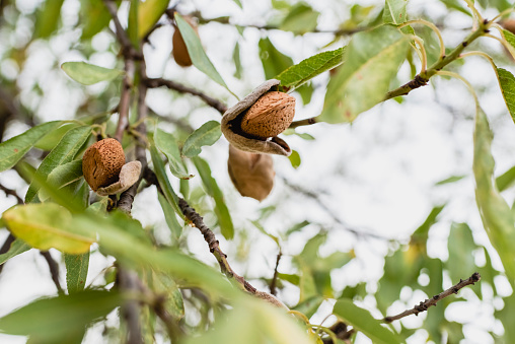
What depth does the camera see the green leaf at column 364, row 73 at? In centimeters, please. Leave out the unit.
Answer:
34.0
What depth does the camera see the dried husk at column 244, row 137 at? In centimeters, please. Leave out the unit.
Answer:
40.0
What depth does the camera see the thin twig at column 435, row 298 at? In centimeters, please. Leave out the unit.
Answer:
40.7
